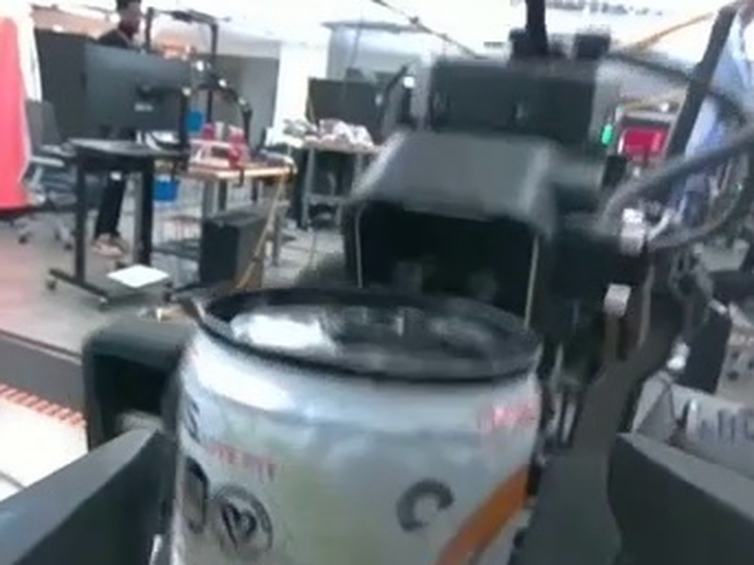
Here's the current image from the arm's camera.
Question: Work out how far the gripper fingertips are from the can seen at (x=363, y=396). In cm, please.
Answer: About 2.1 cm.

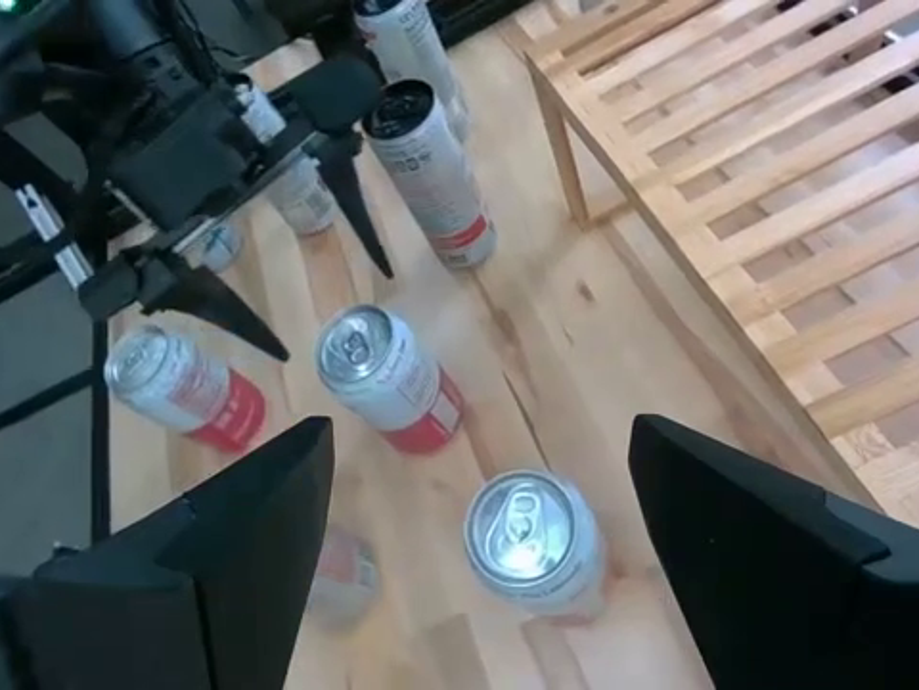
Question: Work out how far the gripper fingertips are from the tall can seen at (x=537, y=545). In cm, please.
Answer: About 19.7 cm.

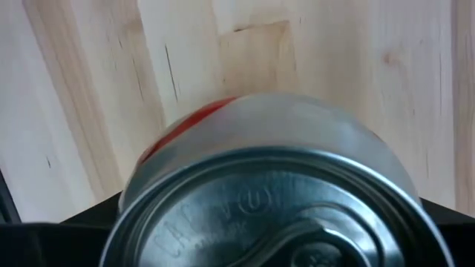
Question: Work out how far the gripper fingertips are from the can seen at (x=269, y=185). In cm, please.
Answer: About 5.8 cm.

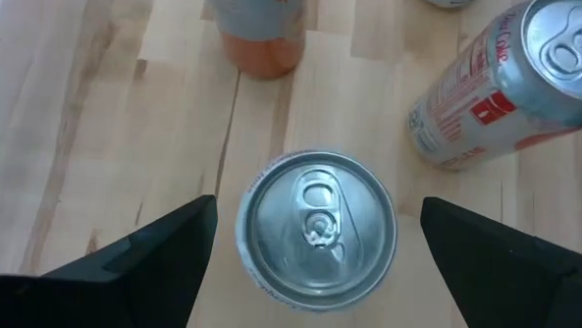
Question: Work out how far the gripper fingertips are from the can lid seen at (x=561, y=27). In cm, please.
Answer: About 12.6 cm.

